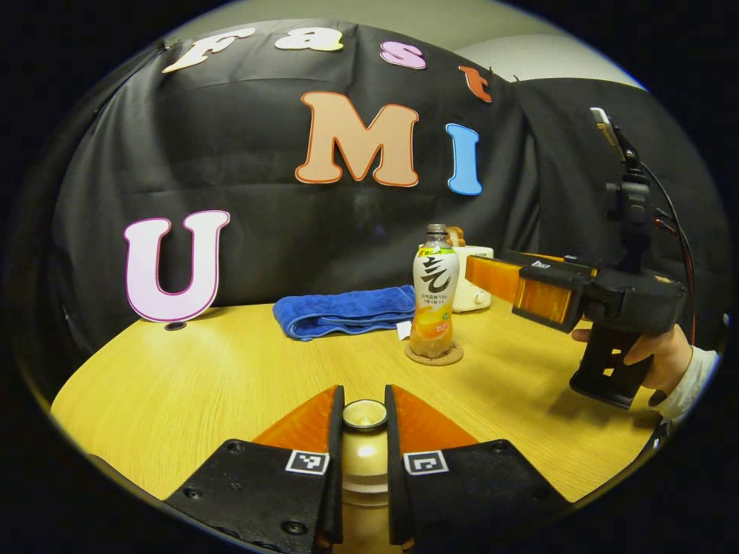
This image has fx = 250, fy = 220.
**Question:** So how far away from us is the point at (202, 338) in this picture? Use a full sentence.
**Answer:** The camera sees the point at (202, 338) at a depth of 0.365 m.

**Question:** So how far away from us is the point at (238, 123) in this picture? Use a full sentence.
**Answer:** The camera sees the point at (238, 123) at a depth of 0.455 m.

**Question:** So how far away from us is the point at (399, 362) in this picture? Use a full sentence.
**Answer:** The camera sees the point at (399, 362) at a depth of 0.327 m.

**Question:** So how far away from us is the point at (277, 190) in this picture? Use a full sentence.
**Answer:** The camera sees the point at (277, 190) at a depth of 0.551 m.

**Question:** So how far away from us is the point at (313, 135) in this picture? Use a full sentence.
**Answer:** The camera sees the point at (313, 135) at a depth of 0.534 m.

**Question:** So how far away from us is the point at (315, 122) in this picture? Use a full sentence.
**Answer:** The camera sees the point at (315, 122) at a depth of 0.524 m.

